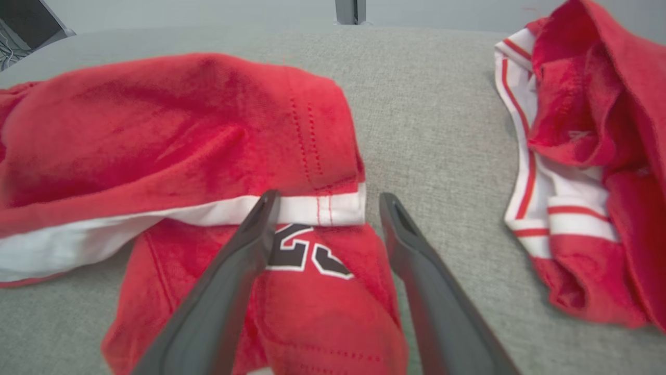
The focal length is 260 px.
<question>What is the depth value of the surface at [381, 86] (metres)?</question>
<answer>0.191</answer>
<question>Estimate the extra distance from the camera to the surface at [50, 360] compared with the surface at [602, 306]. Report lengths in metres.</question>
<answer>0.029</answer>
<question>How far is the surface at [159, 257] from me, looking through this camera (metres)?</question>
<answer>0.111</answer>
<question>Calculate the distance from the surface at [602, 306] to the surface at [348, 34]. Report lengths in metres.</question>
<answer>0.278</answer>
<question>Would you say the surface at [291, 179] lies more than 0.07 meters from where the camera is?</question>
<answer>Yes.</answer>
